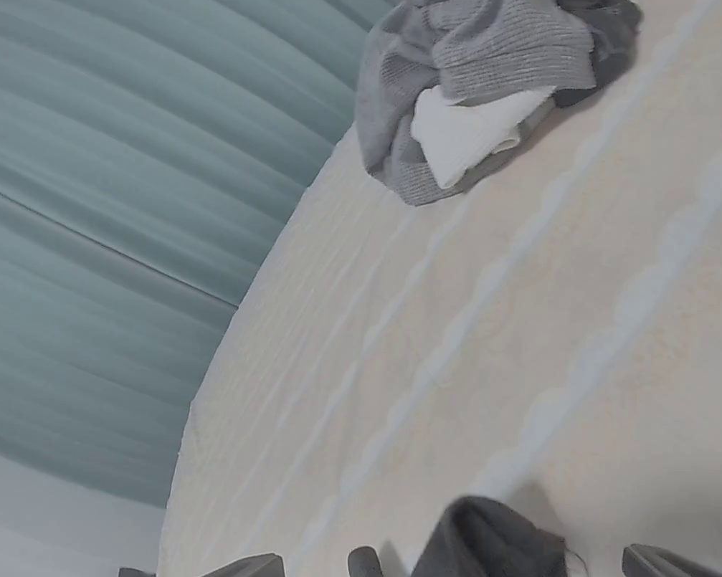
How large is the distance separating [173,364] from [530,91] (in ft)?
6.229

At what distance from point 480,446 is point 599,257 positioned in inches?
3.56

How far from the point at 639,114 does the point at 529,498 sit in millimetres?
184

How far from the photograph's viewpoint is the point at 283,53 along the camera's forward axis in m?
1.292

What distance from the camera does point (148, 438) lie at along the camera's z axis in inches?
73.75

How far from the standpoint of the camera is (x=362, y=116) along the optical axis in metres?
0.334

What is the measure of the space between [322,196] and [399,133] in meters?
0.547

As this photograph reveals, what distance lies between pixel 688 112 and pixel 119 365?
2084 millimetres

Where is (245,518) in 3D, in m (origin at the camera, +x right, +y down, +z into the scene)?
(-0.129, 0.226, 0.335)

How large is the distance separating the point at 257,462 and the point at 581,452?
1.157 ft

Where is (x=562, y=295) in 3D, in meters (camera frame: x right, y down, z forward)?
(0.080, 0.000, 0.137)

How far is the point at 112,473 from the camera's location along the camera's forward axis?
1909mm

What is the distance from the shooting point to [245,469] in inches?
15.63

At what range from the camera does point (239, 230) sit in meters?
1.535

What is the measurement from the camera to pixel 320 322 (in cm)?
38.6

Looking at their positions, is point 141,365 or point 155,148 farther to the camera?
point 141,365

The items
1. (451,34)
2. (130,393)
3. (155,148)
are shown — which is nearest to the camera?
(451,34)

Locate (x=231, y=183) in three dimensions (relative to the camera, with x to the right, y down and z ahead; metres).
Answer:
(-0.500, -0.411, 1.458)

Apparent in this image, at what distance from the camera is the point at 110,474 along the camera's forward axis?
1.914 meters

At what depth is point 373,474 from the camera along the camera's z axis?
18.6 cm

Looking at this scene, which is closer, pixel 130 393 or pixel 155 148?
pixel 155 148

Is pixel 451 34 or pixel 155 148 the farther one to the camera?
pixel 155 148

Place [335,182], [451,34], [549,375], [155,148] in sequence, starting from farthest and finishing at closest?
[155,148] > [335,182] > [451,34] > [549,375]
